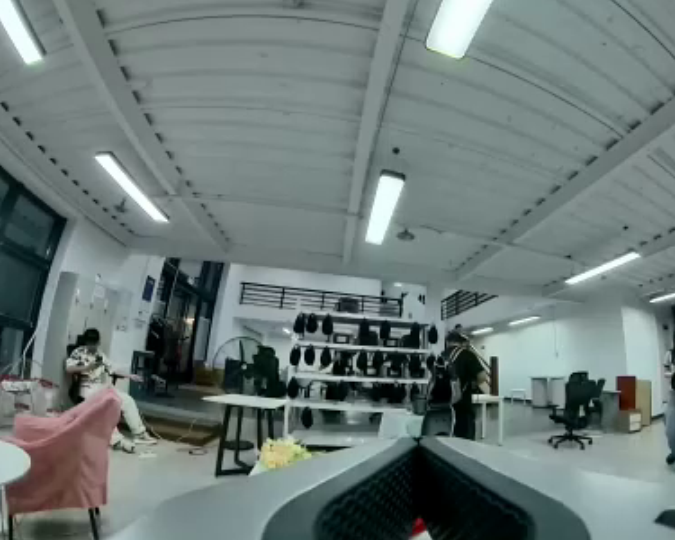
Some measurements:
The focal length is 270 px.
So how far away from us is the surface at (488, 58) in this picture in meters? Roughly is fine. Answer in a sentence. It's about 1.3 metres away.
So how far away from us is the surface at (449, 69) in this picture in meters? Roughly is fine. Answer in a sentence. It's about 1.4 metres away.
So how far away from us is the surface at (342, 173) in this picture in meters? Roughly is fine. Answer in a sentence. It's about 2.6 metres away.
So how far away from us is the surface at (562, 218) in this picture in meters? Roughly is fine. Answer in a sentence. It's about 2.4 metres away.
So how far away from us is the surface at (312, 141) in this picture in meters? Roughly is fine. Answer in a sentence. It's about 2.3 metres away.
